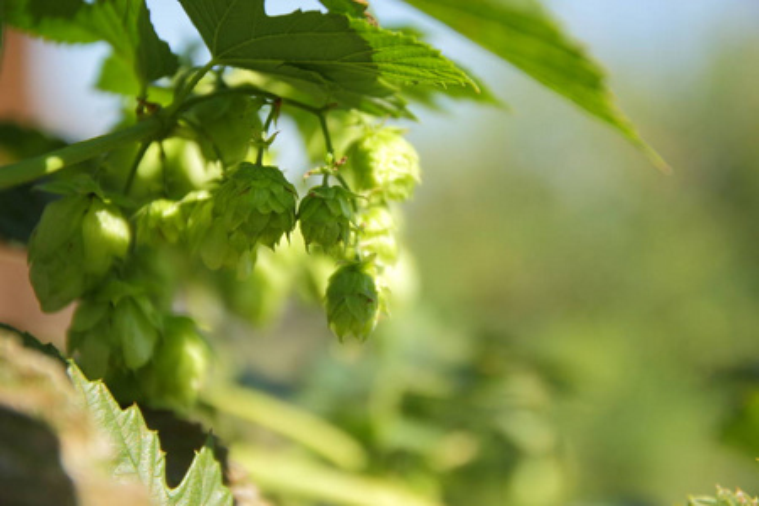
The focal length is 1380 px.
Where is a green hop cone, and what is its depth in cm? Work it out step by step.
Location: (75, 248)
Edges: (39, 302), (107, 203)
Size in pixels = √((107 − 39)² + (302 − 203)²) = 120 px
Actual size ≈ 3.1 cm
Depth = focal length × actual size ÷ size in pixels = 1380 × 3.1 ÷ 120 = 35.6 cm
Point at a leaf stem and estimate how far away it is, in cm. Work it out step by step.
Location: (252, 93)
Edges: (179, 105), (322, 110)
Size in pixels = √((322 − 179)² + (110 − 105)²) = 143 px
Actual size ≈ 3.7 cm
Depth = focal length × actual size ÷ size in pixels = 1380 × 3.7 ÷ 143 = 35.7 cm
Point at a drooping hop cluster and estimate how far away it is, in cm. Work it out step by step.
Location: (139, 346)
Edges: (80, 306), (199, 387)
Size in pixels = √((199 − 80)² + (387 − 306)²) = 144 px
Actual size ≈ 3.9 cm
Depth = focal length × actual size ÷ size in pixels = 1380 × 3.9 ÷ 144 = 37.4 cm
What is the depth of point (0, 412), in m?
0.263
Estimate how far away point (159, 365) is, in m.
0.384
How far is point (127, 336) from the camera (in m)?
0.369
